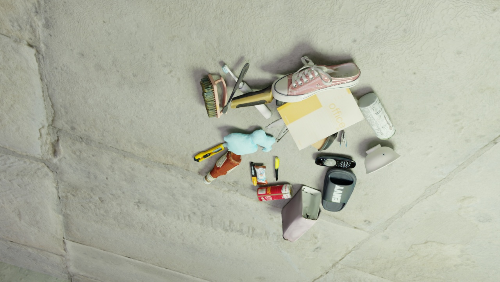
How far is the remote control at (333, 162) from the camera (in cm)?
122.3
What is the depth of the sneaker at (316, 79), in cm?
95.0
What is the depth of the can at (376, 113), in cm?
103.9
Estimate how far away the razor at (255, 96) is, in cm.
104.2
